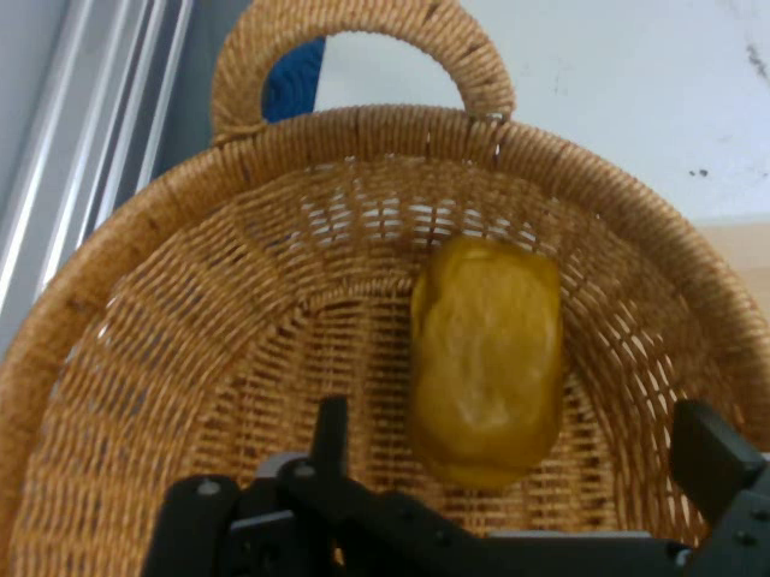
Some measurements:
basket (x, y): (157, 290)
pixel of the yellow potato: (487, 354)
